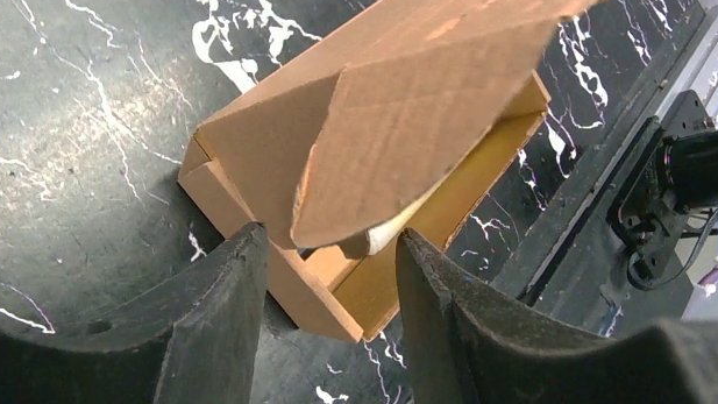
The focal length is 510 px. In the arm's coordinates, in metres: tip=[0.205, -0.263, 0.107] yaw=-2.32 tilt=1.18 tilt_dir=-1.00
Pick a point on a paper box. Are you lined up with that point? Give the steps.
Paper box: pixel (399, 112)
Spot straight below the gripper: (225, 256)
Gap right in the image ≈ -0.025 m (as if seen from straight overhead; perspective puts the point's pixel right of the landing spot)
Gap up in the image ≈ 0.012 m
Image right, in the arm's axes = (cos(yaw), sin(yaw)) = (cos(-2.32), sin(-2.32)) = (-0.681, -0.732)
Image up, in the arm's axes = (-sin(yaw), cos(yaw)) = (0.732, -0.681)
Move = gap right × image right + gap up × image up = -0.025 × (-0.681, -0.732) + 0.012 × (0.732, -0.681) = (0.026, 0.010) m
New position = tip + move = (0.205, -0.263) + (0.026, 0.010) = (0.231, -0.253) m
Length of the move = √(0.026² + 0.010²) = 0.028 m
Lined up (within 0.02 m)? 0.028 ≥ 0.02, so no
